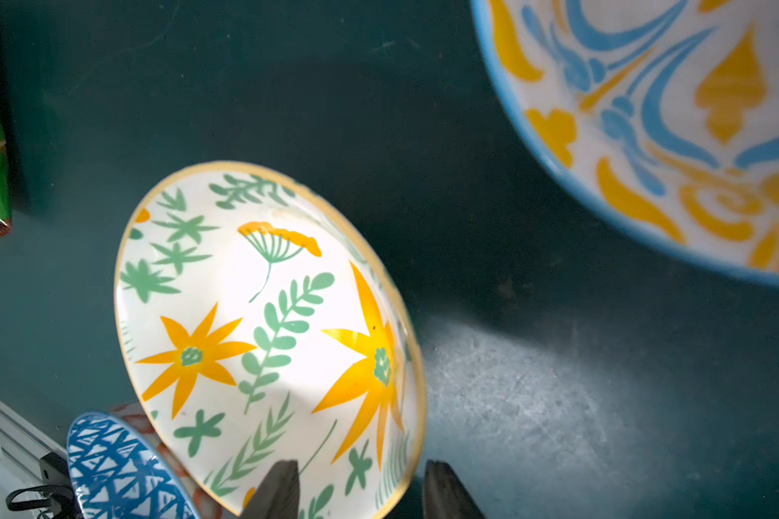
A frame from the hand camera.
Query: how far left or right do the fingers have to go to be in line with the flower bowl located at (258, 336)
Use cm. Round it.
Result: Maybe 4 cm to the left.
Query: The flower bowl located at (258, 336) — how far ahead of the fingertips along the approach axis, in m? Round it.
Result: About 0.07 m along the axis.
